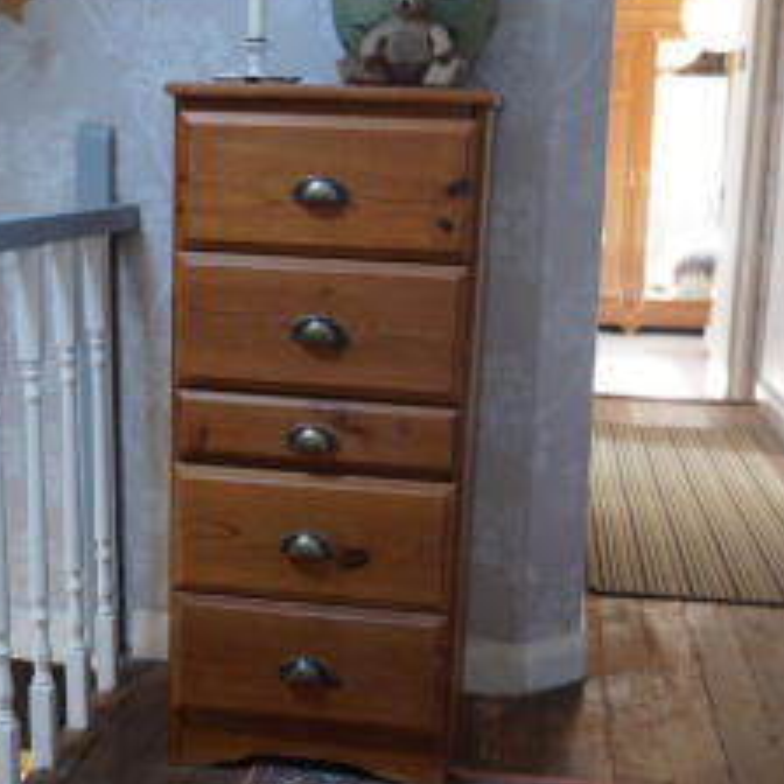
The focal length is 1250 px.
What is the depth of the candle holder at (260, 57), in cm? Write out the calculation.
Opposite edges: (212, 77), (301, 77)
Physical span ~ 14.7 cm
Span in the image = 301 - 212 = 89 px
Depth = focal length * physical span / span in the image = 1250 * 14.7 / 89 = 206.5 cm
